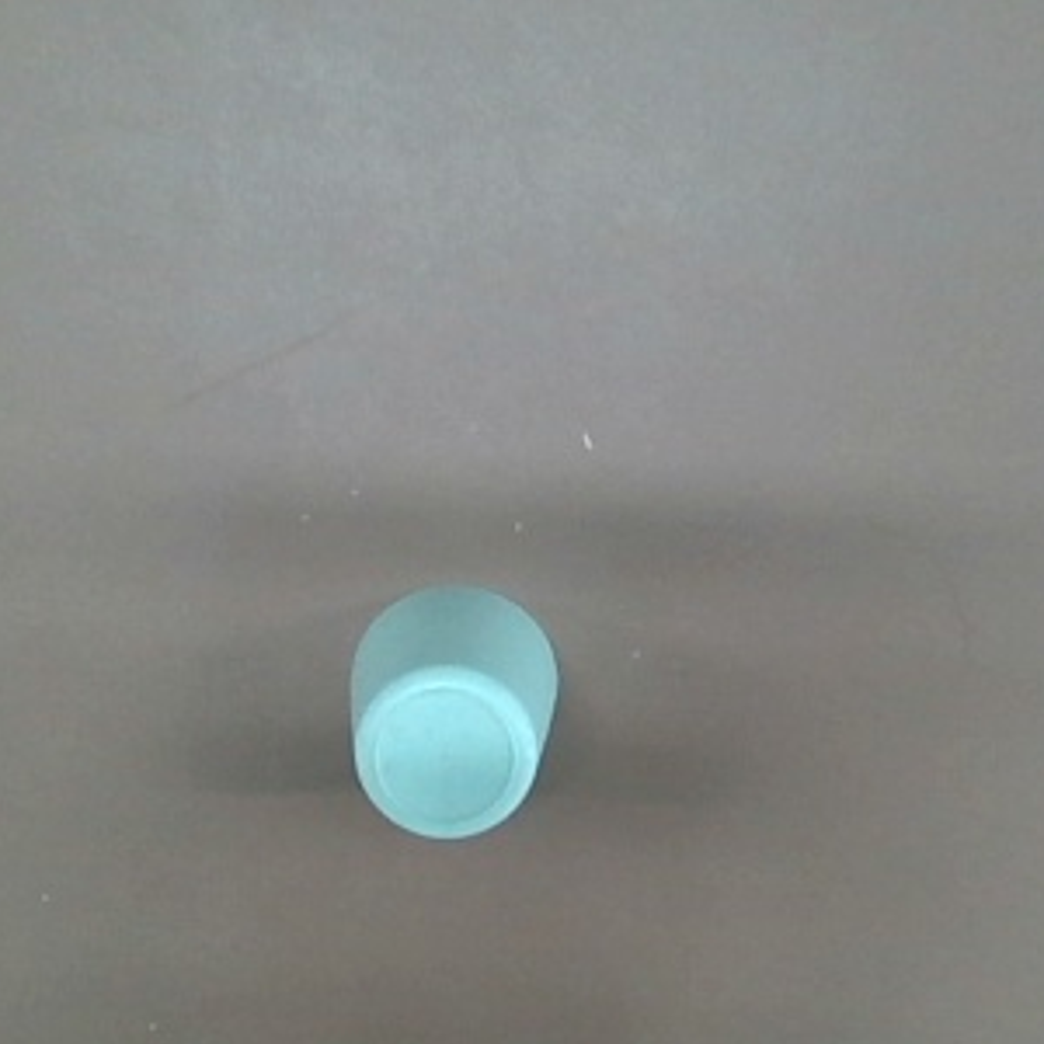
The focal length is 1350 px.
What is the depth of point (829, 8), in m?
0.446
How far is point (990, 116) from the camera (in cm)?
45.4
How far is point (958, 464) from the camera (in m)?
0.480
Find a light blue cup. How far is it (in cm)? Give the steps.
Position in the image: (454, 680)
Edge pixels: (353, 713), (551, 713)
Size in pixels = 551 − 353 = 198 px
Actual size ≈ 6.5 cm
Distance from the camera = focal length × actual size ÷ size in pixels = 1350 × 6.5 ÷ 198 = 44.3 cm
